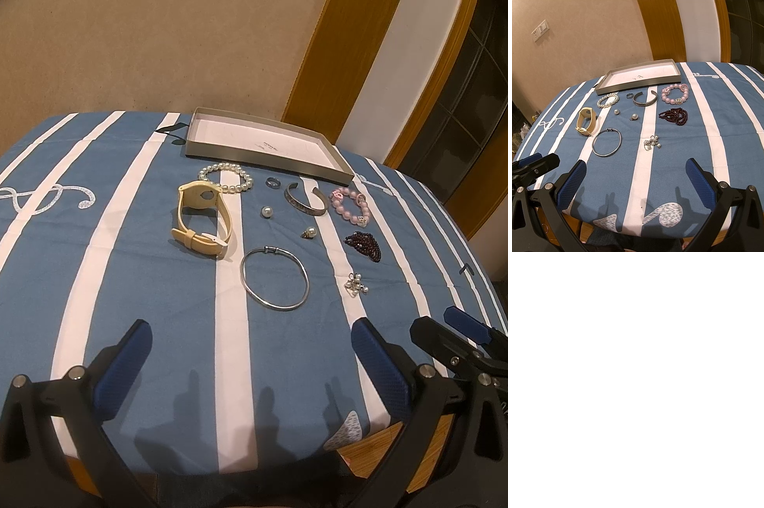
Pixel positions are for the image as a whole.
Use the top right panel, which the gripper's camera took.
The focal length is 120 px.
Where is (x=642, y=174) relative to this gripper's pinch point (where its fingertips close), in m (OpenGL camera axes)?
(0.009, -0.042, -0.055)

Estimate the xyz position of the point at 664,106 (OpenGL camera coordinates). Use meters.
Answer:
(0.066, 0.046, -0.284)

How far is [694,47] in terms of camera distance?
0.432 meters

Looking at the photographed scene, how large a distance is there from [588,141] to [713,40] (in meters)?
0.663

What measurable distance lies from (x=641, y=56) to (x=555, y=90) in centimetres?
67.9

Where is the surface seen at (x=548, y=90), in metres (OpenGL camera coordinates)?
(-0.699, 0.283, -0.722)

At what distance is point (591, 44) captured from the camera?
483mm

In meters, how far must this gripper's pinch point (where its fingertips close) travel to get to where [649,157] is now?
0.080

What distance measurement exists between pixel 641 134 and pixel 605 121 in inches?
4.41

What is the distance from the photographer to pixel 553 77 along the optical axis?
2.086 feet

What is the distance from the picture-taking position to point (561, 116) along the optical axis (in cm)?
39.8

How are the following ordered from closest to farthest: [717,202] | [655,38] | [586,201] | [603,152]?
[717,202] < [586,201] < [603,152] < [655,38]

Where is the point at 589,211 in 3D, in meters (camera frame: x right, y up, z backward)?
(-0.080, -0.143, -0.151)

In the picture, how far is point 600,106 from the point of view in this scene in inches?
13.76

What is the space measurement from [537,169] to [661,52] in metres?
0.594

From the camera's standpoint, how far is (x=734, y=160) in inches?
5.89

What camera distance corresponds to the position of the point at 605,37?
453 millimetres

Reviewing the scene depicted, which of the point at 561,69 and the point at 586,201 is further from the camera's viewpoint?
the point at 561,69

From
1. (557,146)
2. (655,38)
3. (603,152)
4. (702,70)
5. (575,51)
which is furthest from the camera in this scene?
(575,51)

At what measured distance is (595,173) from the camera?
203mm

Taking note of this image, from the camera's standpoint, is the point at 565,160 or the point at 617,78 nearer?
the point at 565,160

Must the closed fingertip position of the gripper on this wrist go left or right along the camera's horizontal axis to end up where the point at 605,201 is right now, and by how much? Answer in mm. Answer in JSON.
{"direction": "left", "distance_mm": 51}

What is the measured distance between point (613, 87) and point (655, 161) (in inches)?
11.44

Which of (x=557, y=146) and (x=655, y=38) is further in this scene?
(x=655, y=38)

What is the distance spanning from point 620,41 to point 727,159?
0.606m

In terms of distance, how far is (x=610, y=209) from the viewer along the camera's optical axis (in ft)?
0.497

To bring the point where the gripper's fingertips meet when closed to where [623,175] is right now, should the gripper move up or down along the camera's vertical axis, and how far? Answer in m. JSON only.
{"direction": "down", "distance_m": 0.048}
